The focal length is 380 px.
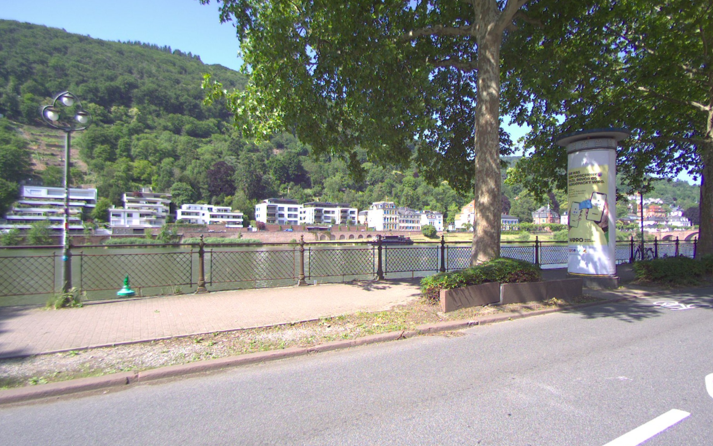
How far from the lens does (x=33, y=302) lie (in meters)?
7.20

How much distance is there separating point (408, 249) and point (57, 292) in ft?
28.6

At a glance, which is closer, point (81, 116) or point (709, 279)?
point (81, 116)

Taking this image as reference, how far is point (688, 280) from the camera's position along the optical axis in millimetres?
12010

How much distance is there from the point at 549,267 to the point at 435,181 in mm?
6189

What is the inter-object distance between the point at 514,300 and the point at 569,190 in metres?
4.99

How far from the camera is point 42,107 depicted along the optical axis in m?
7.08

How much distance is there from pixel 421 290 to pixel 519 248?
346 inches

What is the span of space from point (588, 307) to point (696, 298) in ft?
10.3

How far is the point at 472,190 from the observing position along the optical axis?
29.9 ft

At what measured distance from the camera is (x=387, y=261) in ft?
37.9

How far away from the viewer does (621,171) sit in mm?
21663

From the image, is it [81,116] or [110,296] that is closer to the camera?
[81,116]

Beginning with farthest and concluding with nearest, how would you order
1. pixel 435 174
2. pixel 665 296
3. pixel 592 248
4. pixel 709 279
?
1. pixel 435 174
2. pixel 709 279
3. pixel 592 248
4. pixel 665 296

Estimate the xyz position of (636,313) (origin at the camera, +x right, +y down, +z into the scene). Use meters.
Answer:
(5.37, 1.66, 7.31)

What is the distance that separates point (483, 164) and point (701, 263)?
11.6 metres

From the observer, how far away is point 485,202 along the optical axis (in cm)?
888

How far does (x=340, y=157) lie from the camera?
10.2 m

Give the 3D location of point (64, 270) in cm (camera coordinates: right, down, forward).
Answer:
(-576, 91, 749)

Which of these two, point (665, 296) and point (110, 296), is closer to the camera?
point (110, 296)

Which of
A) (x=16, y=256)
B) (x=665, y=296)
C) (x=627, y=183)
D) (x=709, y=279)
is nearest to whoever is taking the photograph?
(x=16, y=256)

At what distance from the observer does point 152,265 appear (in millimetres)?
8376

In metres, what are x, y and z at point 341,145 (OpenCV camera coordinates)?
(-0.42, -2.03, 10.41)
